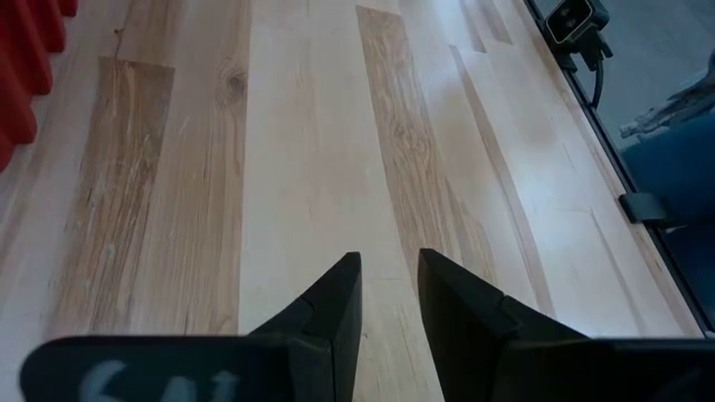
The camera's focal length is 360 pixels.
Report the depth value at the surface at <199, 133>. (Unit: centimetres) 20.7
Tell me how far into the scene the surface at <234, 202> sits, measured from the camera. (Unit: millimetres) 194
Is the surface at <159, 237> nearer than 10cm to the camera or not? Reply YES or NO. NO.
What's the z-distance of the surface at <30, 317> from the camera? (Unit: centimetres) 14.2
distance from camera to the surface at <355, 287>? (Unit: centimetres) 8.1
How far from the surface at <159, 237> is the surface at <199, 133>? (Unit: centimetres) 6.7
